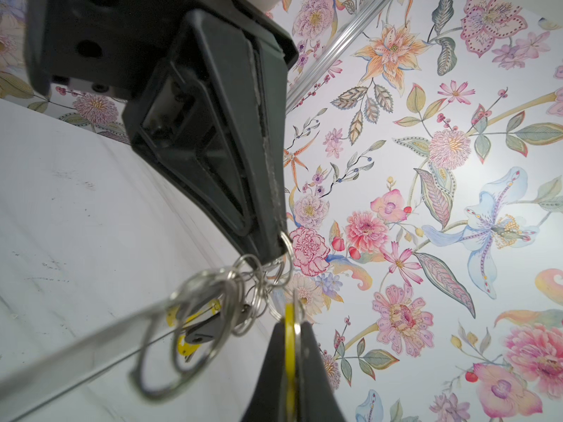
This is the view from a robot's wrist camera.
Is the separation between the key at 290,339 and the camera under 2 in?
nope
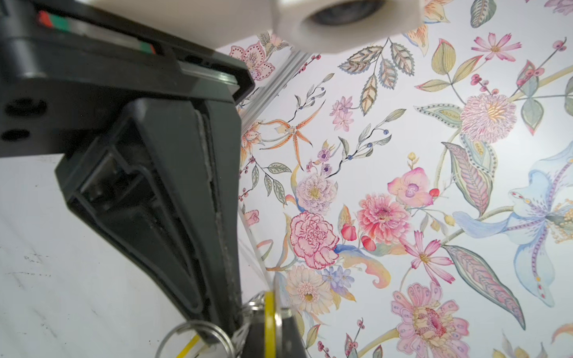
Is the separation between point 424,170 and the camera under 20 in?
nope
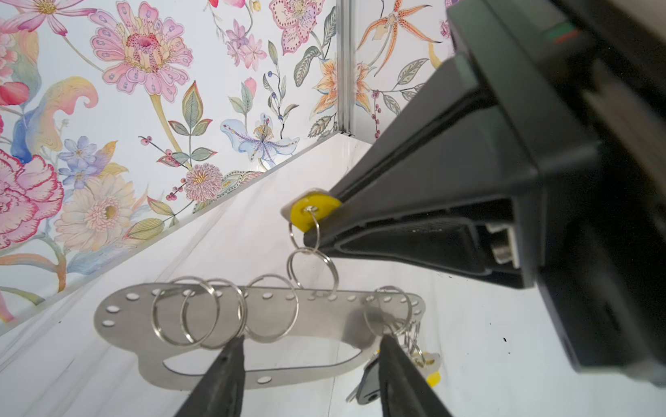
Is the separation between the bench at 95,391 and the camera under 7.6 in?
nope
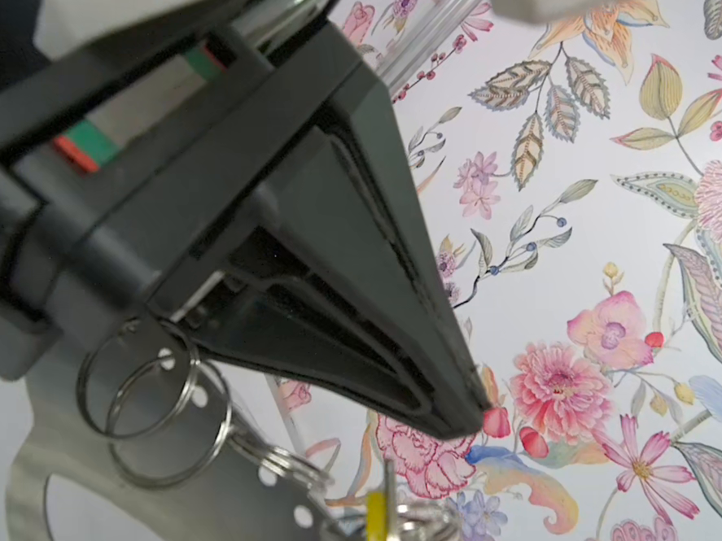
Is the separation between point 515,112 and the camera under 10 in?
nope
